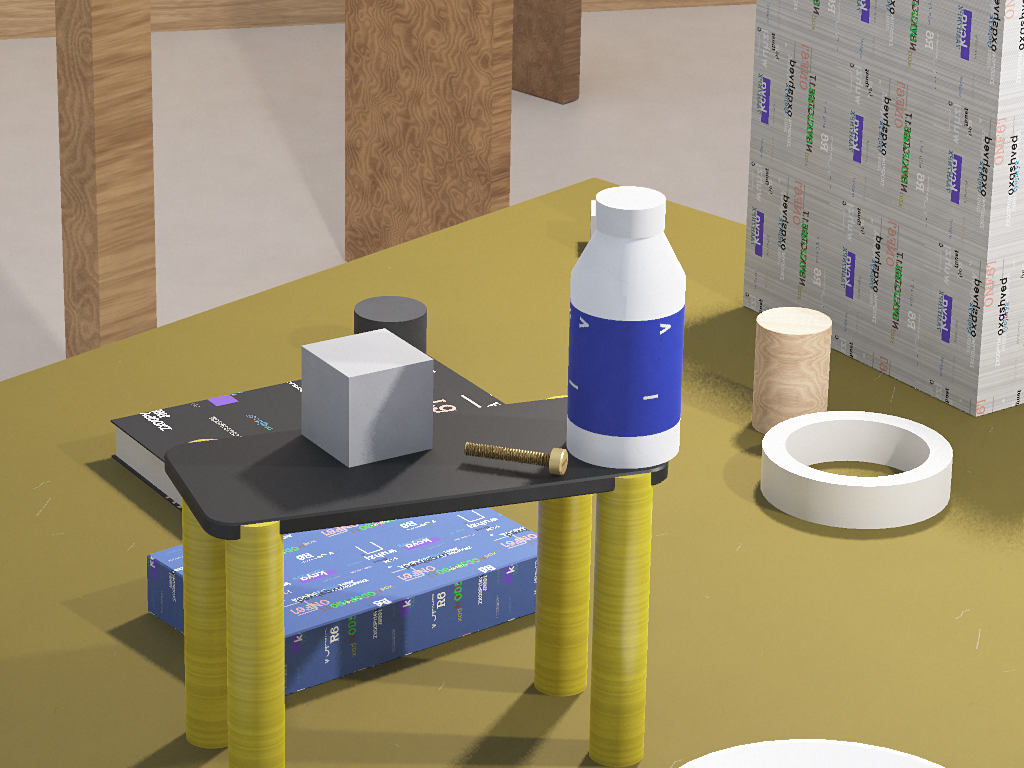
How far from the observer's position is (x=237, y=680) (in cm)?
154.7

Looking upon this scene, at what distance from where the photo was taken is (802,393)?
6.437 feet

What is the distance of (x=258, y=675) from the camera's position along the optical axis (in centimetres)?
154.4

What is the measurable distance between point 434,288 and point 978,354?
35.6 cm

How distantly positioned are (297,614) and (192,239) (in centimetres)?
288.6

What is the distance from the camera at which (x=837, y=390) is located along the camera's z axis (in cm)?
203.8

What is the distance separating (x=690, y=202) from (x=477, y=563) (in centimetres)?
299.1

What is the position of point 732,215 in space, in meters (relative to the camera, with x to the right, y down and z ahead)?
(0.283, -0.217, 4.666)

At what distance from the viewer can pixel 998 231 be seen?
1.97 meters

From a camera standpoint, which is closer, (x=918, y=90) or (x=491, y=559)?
(x=491, y=559)

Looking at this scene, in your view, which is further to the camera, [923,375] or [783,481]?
[923,375]

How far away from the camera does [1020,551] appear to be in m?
1.84

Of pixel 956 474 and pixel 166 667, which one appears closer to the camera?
pixel 166 667

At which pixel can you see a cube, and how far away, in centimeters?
[367,397], 156.6 centimeters

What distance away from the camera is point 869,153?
6.664 ft

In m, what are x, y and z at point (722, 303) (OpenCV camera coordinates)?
(0.125, -0.048, 2.161)

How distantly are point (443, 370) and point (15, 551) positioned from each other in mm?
290

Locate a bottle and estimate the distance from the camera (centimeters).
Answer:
[626, 336], 155.4 centimeters

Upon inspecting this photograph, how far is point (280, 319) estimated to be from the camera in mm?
2124
